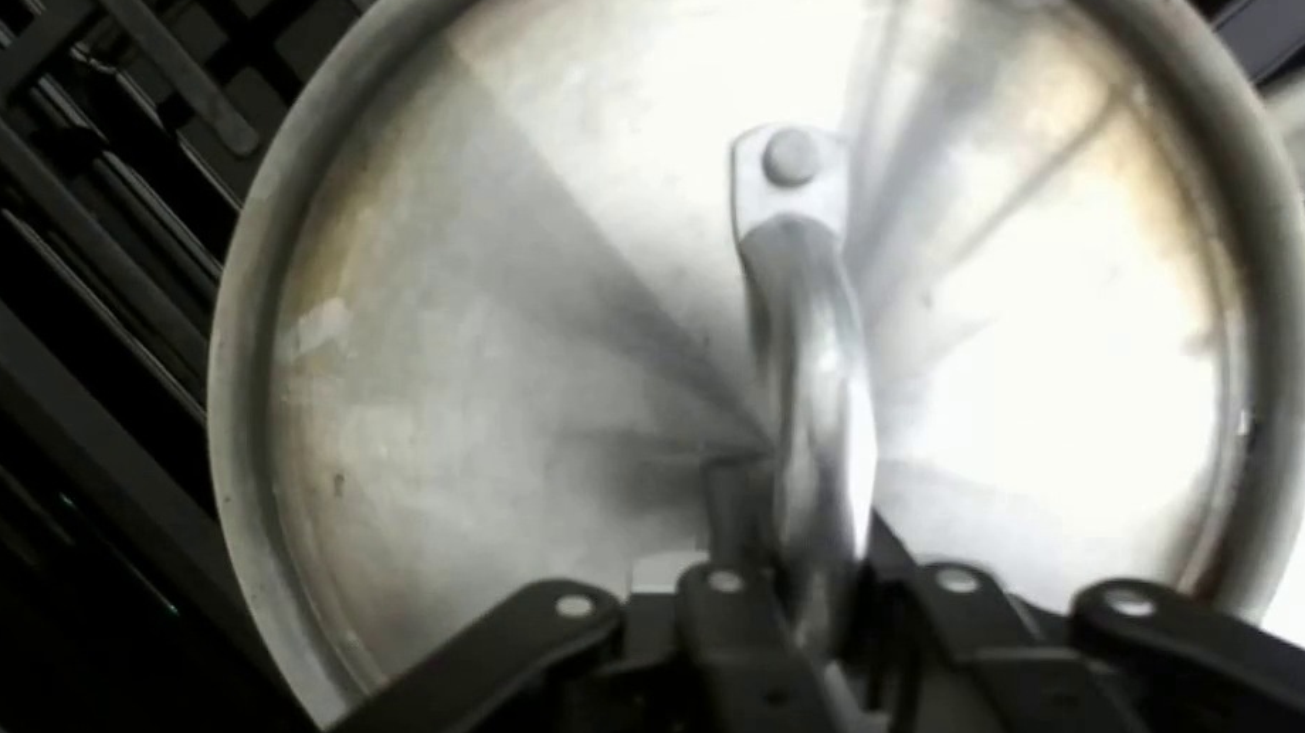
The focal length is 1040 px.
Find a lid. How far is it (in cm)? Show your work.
Pixel: (488, 375)
Opposite edges: (215, 344), (1290, 178)
Size in the image = √((1290 - 215)² + (344 - 178)²) = 1088 px
True size ≈ 19.1 cm
Distance from the camera = focal length × true size / size in the image = 1040 × 19.1 / 1088 = 18.3 cm
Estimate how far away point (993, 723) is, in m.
0.09
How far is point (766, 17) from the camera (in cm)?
18.3
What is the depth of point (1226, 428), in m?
0.19
